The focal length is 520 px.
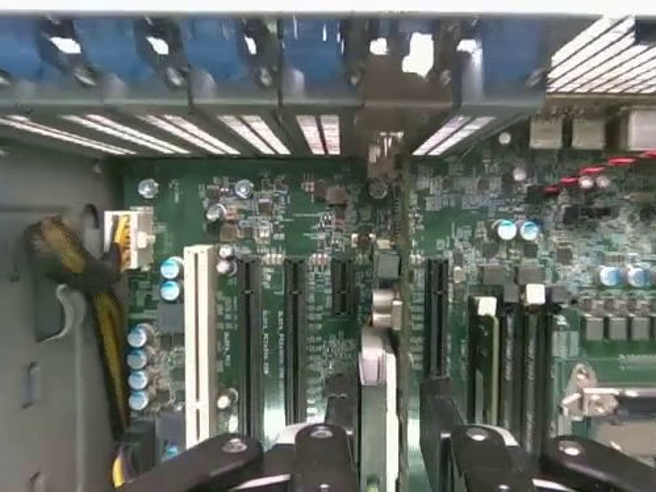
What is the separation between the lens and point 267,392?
231mm

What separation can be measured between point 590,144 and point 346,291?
119 millimetres

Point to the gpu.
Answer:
(380, 367)

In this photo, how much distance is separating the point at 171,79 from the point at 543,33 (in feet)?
0.26

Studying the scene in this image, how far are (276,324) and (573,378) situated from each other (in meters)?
0.14

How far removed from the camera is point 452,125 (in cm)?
14.4

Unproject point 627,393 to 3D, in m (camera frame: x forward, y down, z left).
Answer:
(0.222, 0.066, -0.133)

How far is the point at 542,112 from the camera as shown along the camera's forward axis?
20.4 centimetres

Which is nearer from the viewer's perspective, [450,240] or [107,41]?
[107,41]

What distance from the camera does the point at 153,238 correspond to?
0.735ft

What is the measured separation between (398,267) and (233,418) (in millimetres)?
117

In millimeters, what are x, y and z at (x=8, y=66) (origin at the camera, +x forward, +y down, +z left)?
(111, -38, 67)

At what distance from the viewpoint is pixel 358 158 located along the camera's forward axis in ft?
0.74

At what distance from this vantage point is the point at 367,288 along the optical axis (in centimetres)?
22.8

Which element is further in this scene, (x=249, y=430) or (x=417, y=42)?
(x=249, y=430)

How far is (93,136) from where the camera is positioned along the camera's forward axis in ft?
0.54

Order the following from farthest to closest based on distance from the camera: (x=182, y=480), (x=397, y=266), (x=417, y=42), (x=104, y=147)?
(x=104, y=147) > (x=397, y=266) > (x=417, y=42) > (x=182, y=480)

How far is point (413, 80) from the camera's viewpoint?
0.384ft
